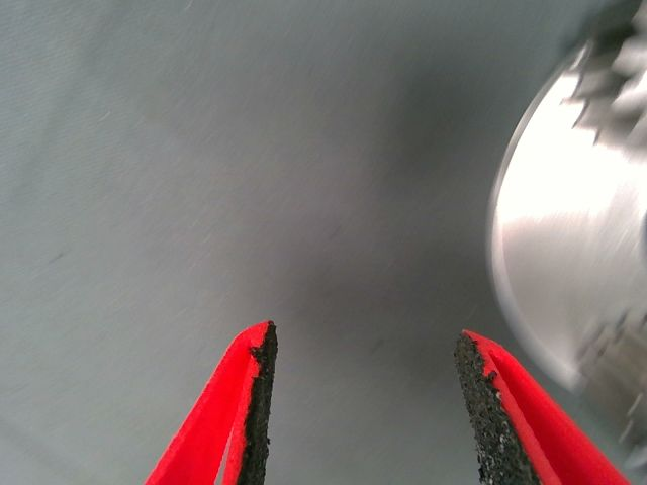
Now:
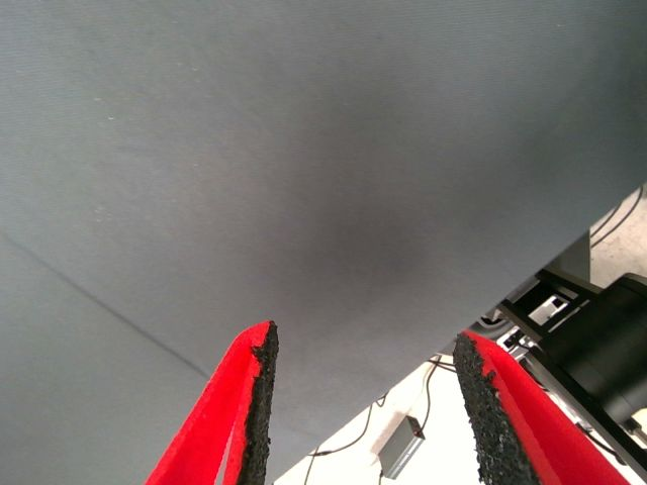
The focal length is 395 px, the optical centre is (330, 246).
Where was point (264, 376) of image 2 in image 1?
on the gripper
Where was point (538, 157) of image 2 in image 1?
out of view
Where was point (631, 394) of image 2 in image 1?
out of view
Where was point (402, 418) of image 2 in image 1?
out of view
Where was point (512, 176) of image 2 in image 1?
out of view
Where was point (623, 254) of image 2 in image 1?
out of view
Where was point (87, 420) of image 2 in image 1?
out of view
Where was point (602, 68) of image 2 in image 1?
out of view
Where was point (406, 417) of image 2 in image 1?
out of view
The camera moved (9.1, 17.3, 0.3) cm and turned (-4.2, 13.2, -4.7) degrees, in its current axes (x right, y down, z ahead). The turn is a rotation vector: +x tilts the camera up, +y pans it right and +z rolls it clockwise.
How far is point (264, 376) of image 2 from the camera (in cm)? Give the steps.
Match in image 1: it moves with the camera, so can't triangulate
Depth ≈ 7.7 cm
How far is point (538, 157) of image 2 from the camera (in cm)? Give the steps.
Match in image 1: out of view, so can't triangulate
Depth ≈ 20.9 cm
